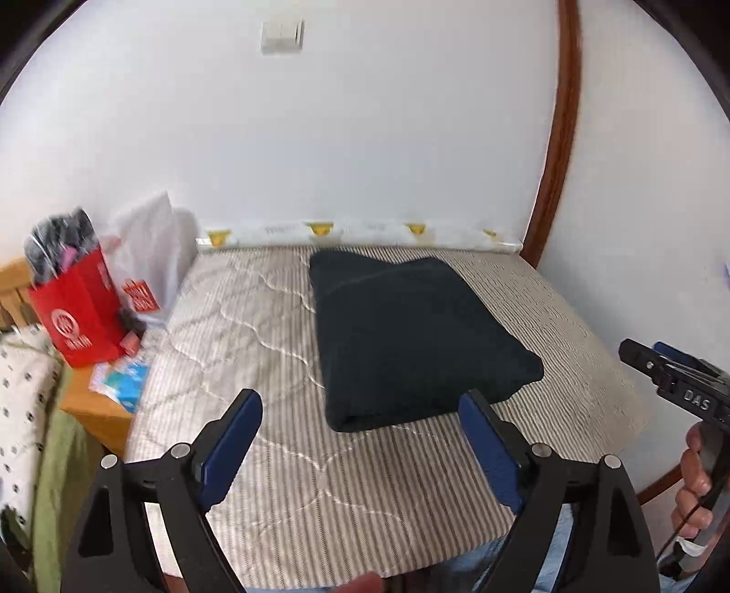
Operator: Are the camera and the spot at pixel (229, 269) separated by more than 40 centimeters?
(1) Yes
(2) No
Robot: (1)
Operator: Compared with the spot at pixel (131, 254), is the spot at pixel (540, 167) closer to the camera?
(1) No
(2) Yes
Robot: (1)
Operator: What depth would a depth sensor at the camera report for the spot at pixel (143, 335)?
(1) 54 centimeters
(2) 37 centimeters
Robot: (1)
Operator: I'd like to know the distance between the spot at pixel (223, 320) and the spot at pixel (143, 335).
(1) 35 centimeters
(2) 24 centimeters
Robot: (1)
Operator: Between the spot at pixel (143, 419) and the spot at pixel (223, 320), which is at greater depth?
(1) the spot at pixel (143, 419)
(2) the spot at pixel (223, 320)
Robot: (2)
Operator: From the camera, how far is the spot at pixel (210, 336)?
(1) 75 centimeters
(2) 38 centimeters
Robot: (2)
